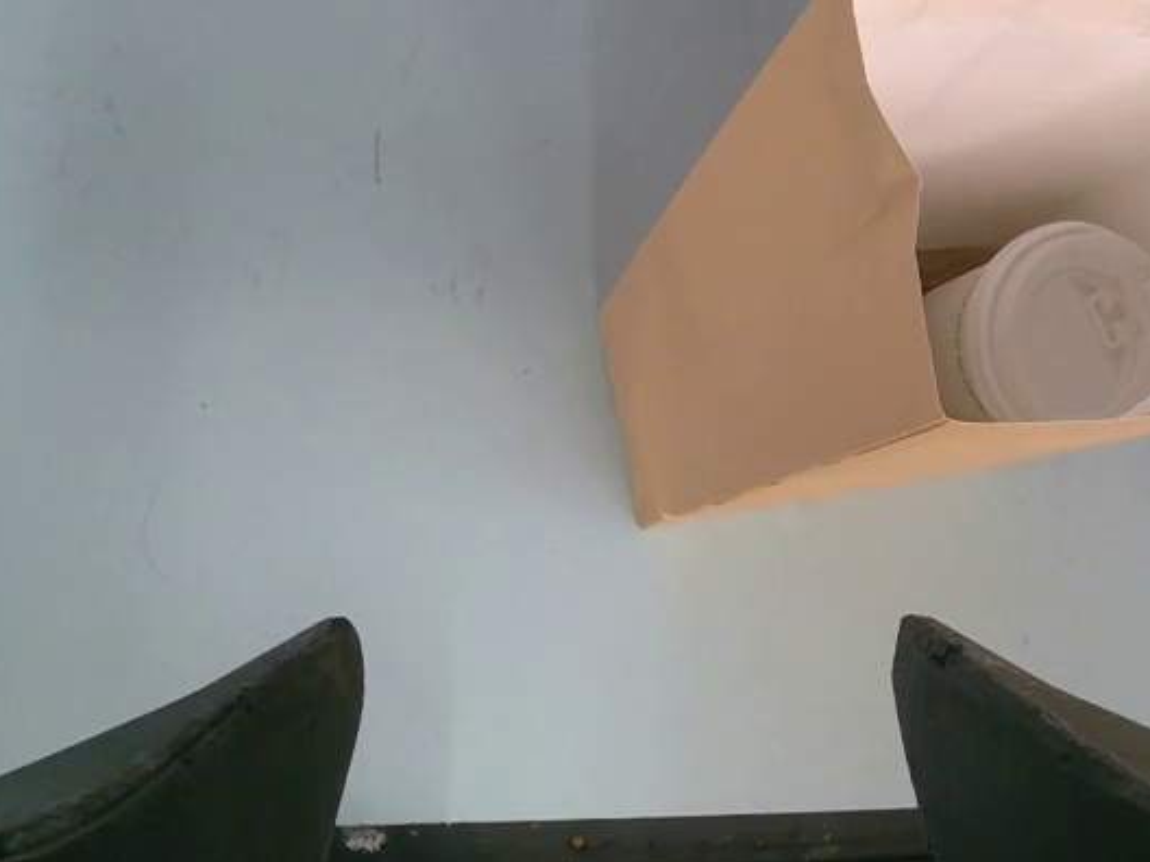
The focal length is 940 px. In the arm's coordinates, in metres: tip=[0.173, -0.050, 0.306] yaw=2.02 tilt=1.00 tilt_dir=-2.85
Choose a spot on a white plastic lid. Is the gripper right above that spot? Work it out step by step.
White plastic lid: at (1070, 310)
Spot straight below the gripper: (481, 629)
Error right in the image ≈ 0.219 m
Error up in the image ≈ 0.127 m
Image right, in the arm's axes = (cos(yaw), sin(yaw)) = (cos(2.02), sin(2.02)) = (-0.434, 0.901)
Image up, in the arm's axes = (-sin(yaw), cos(yaw)) = (-0.901, -0.434)
Move = error right · image right + error up · image up = 0.219 · (-0.434, 0.901) + 0.127 · (-0.901, -0.434) = (-0.209, 0.142) m
Target = tip + move = (0.173, -0.050) + (-0.209, 0.142) = (-0.036, 0.092) m
Distance to move = √((-0.209)² + 0.142²) = 0.253 m
Lined up (within 0.02 m)? 0.253 ≥ 0.02, so no
